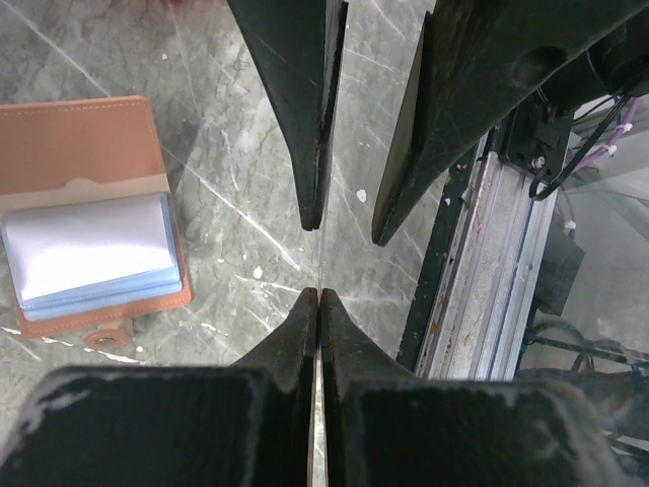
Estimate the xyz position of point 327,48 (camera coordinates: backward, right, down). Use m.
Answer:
(-0.073, 0.001, -0.037)

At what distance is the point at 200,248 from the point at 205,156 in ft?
0.22

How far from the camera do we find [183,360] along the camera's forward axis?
28.1 cm

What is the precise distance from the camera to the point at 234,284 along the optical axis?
29.5cm

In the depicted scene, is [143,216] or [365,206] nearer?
[143,216]

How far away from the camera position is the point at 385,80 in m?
0.34

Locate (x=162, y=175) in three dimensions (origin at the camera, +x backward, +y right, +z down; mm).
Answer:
(-262, -106, -47)

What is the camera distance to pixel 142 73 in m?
0.28

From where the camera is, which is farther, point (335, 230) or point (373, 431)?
point (335, 230)

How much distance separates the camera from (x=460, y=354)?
355 millimetres

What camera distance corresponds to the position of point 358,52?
1.105ft

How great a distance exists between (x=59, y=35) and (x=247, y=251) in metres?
0.19

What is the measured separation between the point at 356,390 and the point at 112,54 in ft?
1.05

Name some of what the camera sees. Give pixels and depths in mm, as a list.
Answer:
- card holder (81,142): 222 mm

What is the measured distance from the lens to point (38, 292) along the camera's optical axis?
0.786ft

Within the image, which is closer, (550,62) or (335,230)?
(550,62)

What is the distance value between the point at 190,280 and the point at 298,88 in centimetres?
23.0

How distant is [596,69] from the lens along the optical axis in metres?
0.33
